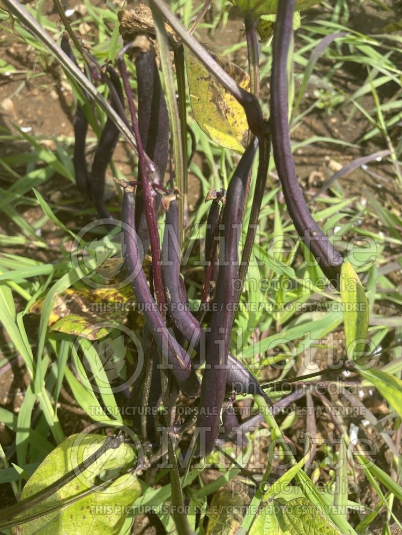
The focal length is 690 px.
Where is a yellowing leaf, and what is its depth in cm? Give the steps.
Pixel: (88, 311)
Edges: (29, 311), (132, 302)
Span in the image = √((132 - 29)² + (311 - 302)²) = 103 px
Actual span ≈ 6.3 cm
Depth = focal length · actual span / span in the image = 690 · 6.3 / 103 = 42.2 cm
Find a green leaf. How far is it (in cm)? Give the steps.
Pixel: (353, 310)
Edges: (348, 261), (357, 355)
Span in the image = √((357 - 348)² + (355 - 261)²) = 94 px
Actual span ≈ 3.9 cm
Depth = focal length · actual span / span in the image = 690 · 3.9 / 94 = 28.6 cm
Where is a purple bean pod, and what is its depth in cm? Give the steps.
Pixel: (222, 306)
Edges: (203, 454), (254, 137)
Span in the image = √((254 - 203)² + (454 - 137)²) = 321 px
Actual span ≈ 13.6 cm
Depth = focal length · actual span / span in the image = 690 · 13.6 / 321 = 29.2 cm
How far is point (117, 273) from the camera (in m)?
0.437
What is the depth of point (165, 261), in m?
0.323
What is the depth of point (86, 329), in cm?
40.0
